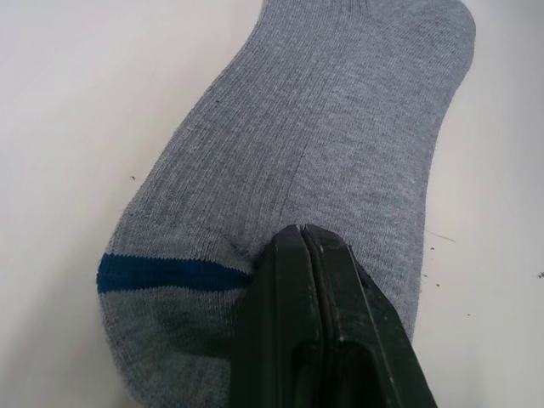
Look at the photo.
Is it the case that the spot at (198, 215) lies farther from the camera than the spot at (369, 299)? yes
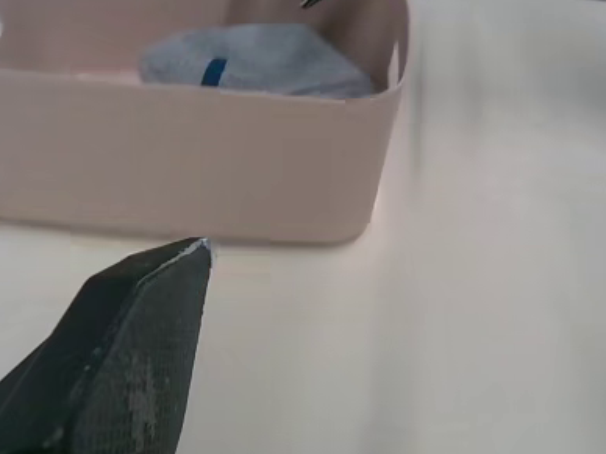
Is it the case that the spot at (444, 300) lies farther from the camera than the spot at (17, 42)? no
